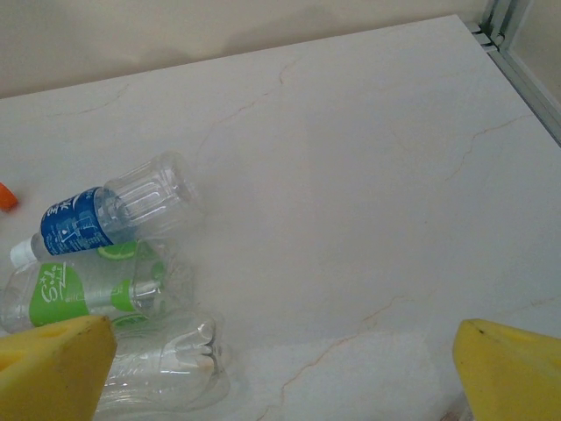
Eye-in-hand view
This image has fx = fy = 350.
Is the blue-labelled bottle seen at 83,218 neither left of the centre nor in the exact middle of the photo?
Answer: No.
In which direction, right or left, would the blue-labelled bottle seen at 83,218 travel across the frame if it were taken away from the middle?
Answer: Left.
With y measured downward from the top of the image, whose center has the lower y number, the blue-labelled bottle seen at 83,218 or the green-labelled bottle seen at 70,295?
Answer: The blue-labelled bottle.
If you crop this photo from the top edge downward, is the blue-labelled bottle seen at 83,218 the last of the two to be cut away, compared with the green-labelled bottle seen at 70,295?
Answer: No.
